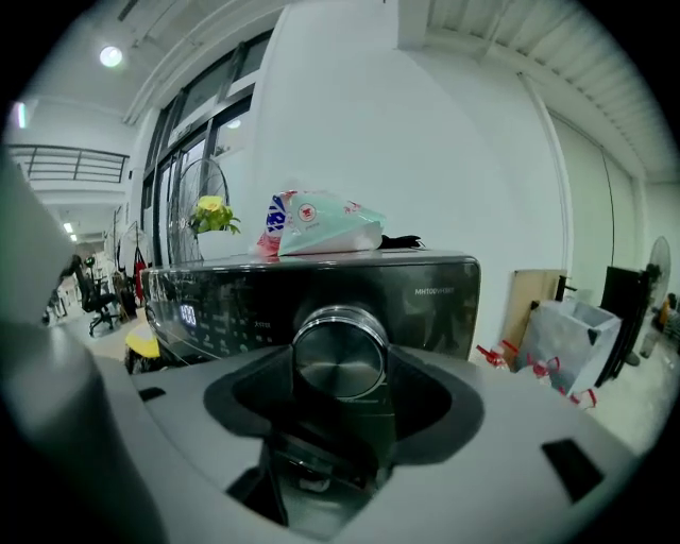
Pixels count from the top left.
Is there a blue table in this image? Nope
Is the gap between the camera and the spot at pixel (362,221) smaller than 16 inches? Yep
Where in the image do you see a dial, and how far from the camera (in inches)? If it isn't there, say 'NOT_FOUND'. (338,345), 4 inches
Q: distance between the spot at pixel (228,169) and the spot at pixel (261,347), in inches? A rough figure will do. 78
